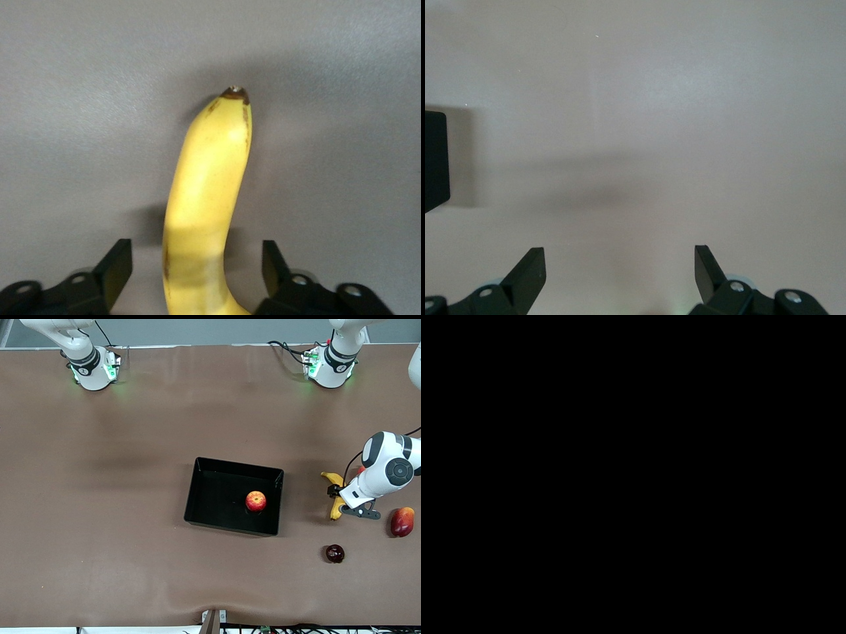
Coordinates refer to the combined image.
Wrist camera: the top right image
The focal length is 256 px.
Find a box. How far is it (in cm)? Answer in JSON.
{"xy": [435, 161], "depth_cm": 57.7}
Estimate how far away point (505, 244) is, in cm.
67.1
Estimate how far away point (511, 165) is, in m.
0.634
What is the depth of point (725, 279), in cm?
11.8
